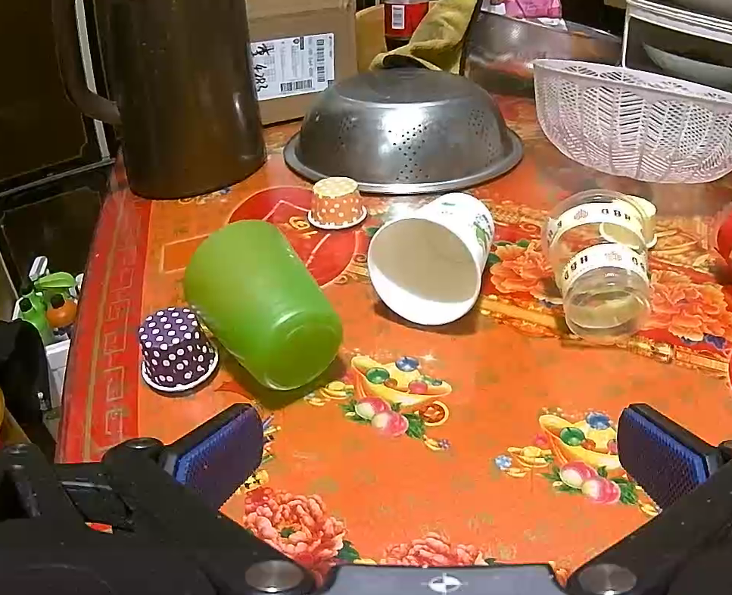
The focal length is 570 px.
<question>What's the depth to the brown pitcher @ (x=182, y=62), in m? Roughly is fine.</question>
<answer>0.47 m, roughly.</answer>
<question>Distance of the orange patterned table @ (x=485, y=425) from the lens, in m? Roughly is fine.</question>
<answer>0.29 m.</answer>
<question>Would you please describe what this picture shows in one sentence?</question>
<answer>A gripper with two blue-padded fingers faces a cluttered tabletop holding several cups lying on their sides, small polka-dot baking cups, a metal colander, a lattice basket and a dark jug.</answer>
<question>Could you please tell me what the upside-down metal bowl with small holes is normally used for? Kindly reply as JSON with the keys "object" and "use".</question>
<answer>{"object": "metal colander", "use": "draining water from washed or cooked food"}</answer>
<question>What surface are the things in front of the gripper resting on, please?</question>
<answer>A table with an orange floral covering</answer>
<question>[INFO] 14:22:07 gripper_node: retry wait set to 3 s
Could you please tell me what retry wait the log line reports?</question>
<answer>3 s</answer>
